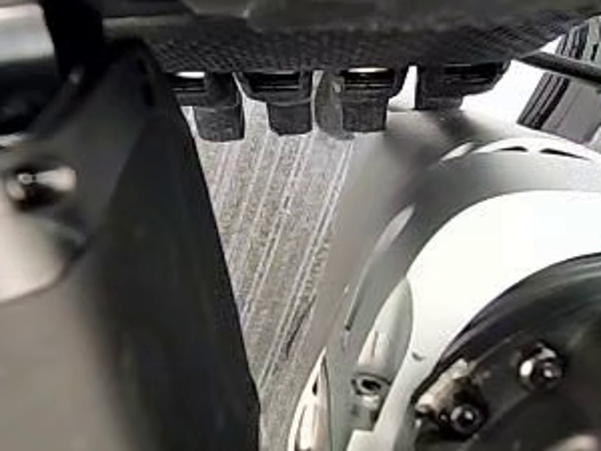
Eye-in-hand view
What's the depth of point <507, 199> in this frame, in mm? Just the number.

141

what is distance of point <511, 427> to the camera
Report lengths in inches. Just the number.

4.6

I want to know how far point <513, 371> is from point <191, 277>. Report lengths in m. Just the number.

0.084

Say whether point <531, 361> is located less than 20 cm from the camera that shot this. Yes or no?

Yes.

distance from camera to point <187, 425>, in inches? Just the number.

2.4

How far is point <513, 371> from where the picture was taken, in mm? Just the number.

122

